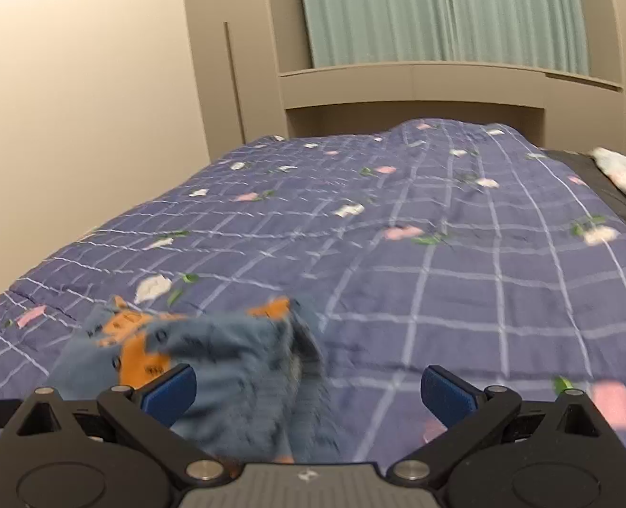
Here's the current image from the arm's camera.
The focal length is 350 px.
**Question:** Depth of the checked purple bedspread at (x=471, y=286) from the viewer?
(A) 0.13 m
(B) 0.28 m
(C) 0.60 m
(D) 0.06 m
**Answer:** (B)

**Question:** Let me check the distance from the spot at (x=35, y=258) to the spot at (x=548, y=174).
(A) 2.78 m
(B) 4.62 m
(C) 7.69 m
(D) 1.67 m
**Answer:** (D)

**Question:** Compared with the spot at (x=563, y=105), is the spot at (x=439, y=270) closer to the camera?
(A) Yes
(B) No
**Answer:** (A)

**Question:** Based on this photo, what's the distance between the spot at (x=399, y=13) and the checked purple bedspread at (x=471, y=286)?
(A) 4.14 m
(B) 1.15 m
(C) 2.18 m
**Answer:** (C)

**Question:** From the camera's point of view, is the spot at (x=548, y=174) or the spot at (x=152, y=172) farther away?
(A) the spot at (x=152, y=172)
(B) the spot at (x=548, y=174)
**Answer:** (A)

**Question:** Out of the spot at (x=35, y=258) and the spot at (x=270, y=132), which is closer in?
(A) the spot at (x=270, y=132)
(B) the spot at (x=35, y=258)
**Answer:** (B)

